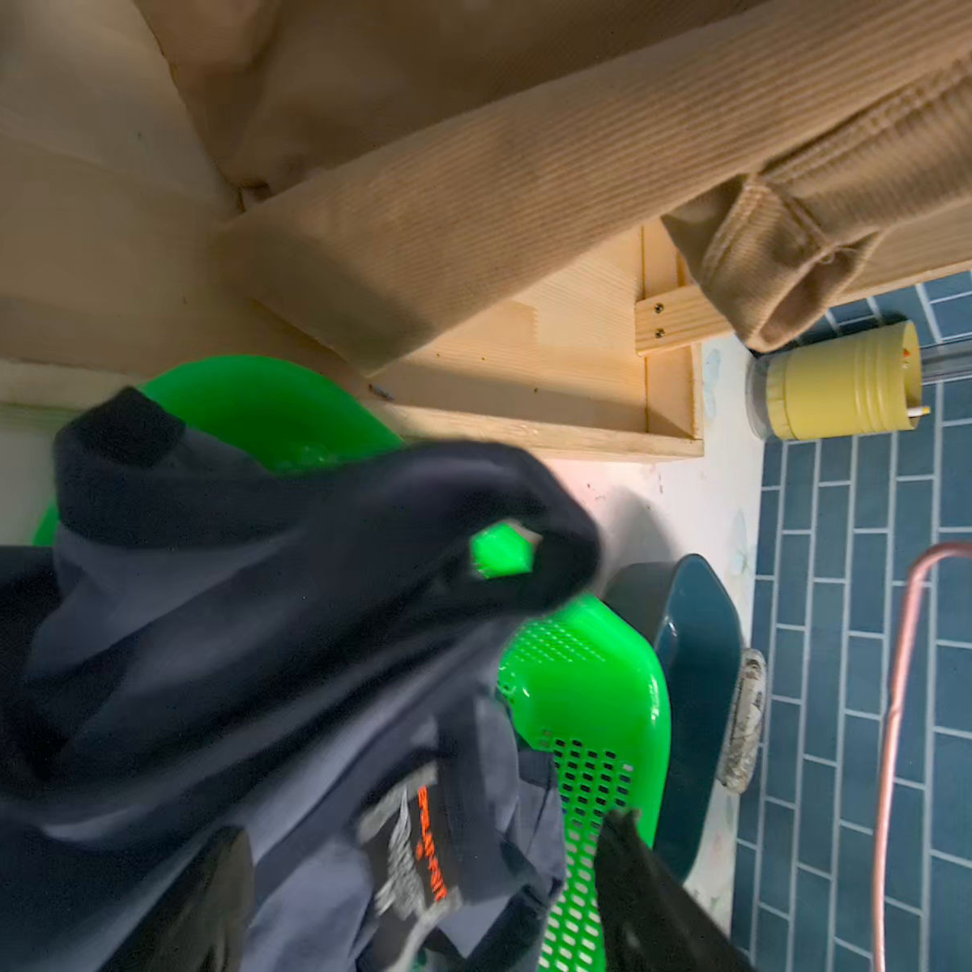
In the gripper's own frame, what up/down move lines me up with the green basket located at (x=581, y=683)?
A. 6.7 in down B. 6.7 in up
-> A. 6.7 in down
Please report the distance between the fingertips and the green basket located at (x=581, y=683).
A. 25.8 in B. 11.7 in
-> B. 11.7 in
